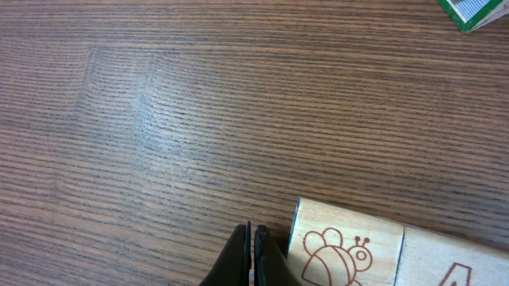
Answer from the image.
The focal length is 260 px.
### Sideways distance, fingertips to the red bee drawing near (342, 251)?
Close to 2.8 centimetres right.

